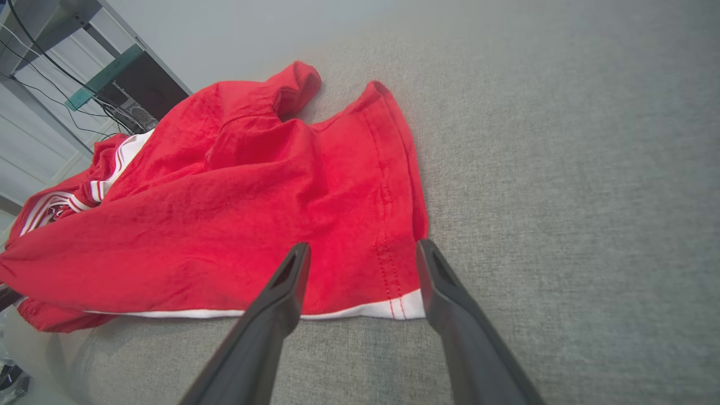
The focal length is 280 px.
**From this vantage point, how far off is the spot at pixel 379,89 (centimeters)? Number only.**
18.0

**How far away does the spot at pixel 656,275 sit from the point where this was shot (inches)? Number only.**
3.4

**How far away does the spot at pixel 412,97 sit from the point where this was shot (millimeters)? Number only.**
183

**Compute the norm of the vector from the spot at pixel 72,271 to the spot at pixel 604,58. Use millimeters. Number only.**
343

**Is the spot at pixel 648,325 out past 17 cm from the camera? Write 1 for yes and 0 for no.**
0

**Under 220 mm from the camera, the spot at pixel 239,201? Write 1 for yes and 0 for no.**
1

